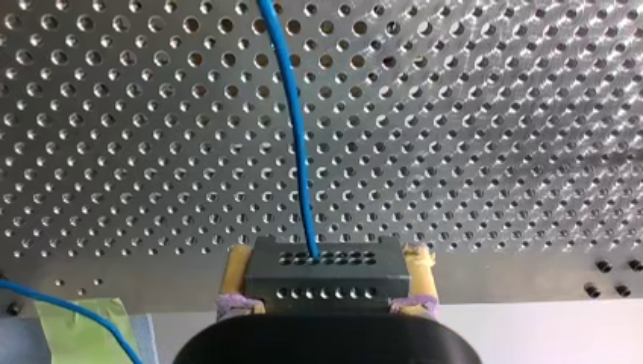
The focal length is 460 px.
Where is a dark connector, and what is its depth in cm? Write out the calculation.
Position in the image: (319, 275)
Edges: (246, 274), (407, 274)
Size in pixels = 407 - 246 = 161 px
Real size ~ 3.5 cm
Depth = focal length * real size / size in pixels = 460 * 3.5 / 161 = 10.0 cm
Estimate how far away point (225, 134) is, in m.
0.309
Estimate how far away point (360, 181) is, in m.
0.339
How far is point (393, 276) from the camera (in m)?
0.099
